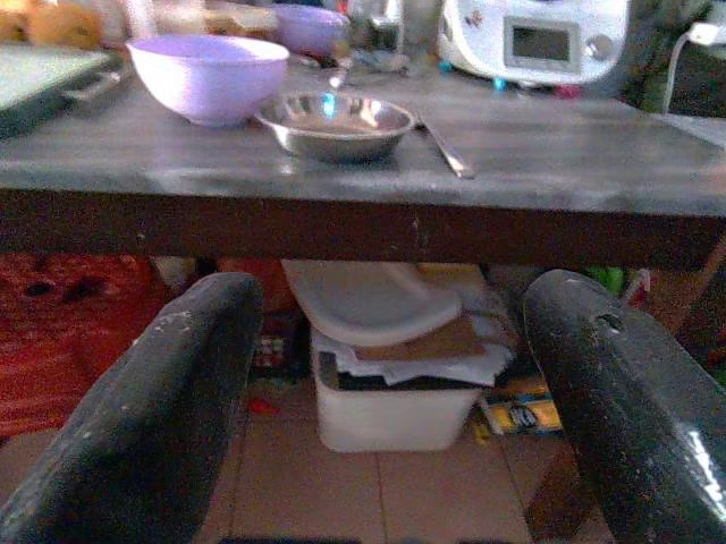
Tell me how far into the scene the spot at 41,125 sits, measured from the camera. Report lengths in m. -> 0.387 m
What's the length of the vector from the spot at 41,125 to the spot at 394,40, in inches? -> 24.4 in
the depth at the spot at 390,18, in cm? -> 83.5 cm
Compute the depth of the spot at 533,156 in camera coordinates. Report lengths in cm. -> 44.0 cm
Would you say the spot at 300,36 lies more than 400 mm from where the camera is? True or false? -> true
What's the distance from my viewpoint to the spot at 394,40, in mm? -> 825 mm
